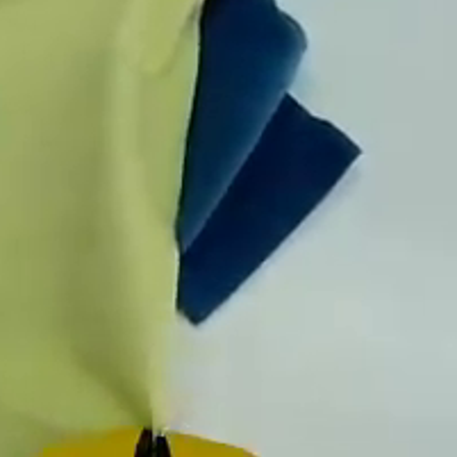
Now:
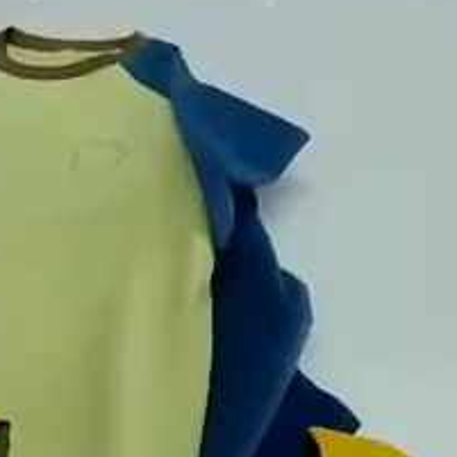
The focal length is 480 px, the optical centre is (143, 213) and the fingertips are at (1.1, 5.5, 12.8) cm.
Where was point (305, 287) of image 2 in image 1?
[301, 28]
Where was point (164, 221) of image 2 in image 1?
out of view
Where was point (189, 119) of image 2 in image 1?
out of view
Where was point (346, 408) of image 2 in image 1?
[343, 134]
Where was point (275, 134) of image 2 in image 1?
out of view
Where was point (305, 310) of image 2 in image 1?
[300, 39]
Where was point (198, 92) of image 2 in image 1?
out of view
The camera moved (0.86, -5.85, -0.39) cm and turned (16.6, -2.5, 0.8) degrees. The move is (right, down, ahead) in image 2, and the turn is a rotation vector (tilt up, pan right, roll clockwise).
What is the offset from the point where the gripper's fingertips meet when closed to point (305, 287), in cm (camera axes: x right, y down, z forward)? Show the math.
In image 1: (301, 28)
Lens distortion: too large to triangulate
Estimated depth ≈ 20.0 cm
Right of the camera ≈ 7.1 cm
Down from the camera ≈ 3.3 cm
Offset = (right, down, depth) - fingertips = (7.1, 3.3, 20.0) - (1.1, 5.5, 12.8) = (6.0, -2.2, 7.2) cm
Would the fingertips close on that exact spot? no
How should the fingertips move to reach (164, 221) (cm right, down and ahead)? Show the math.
In image 1: out of view, so can't triangulate
Estimated depth ≈ 23.1 cm
Right of the camera = (x - centre x) · depth / focal length = (164 - 143) · 23.1 / 480 = 1.0 cm
Down from the camera = (y - centre y) · depth / focal length = (221 - 213) · 23.1 / 480 = 0.4 cm
Offset = (right, down, depth) - fingertips = (1.0, 0.4, 23.1) - (1.1, 5.5, 12.8) = (-0.1, -5.1, 10.3) cm
Would the fingertips close on that exact spot? no
